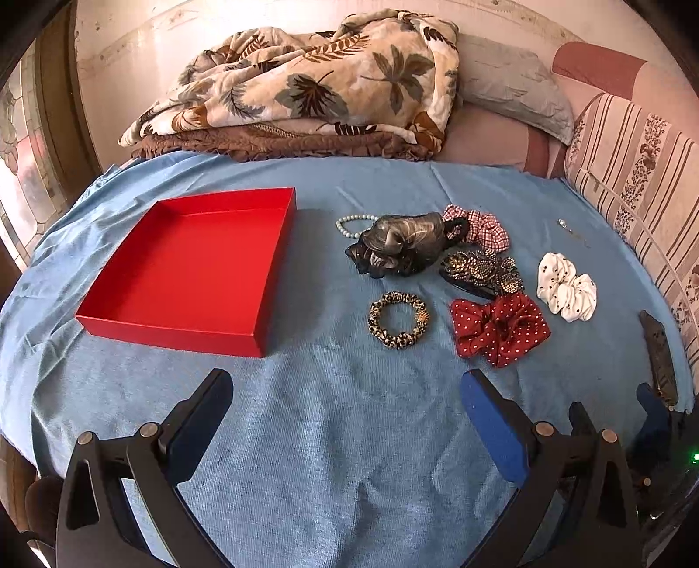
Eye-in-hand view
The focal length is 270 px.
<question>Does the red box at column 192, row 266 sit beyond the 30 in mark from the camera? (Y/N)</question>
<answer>N</answer>
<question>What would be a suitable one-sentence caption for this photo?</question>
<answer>Two black robot grippers reach over a blue cloth holding an open red box and a group of hair accessories.</answer>
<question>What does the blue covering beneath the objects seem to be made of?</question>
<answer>It seems to be made of woven fabric.</answer>
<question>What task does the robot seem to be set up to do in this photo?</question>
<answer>Sorting hair accessories into a box</answer>
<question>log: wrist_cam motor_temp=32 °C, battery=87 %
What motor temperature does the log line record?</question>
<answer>The log line records a motor temperature of 32 °C.</answer>
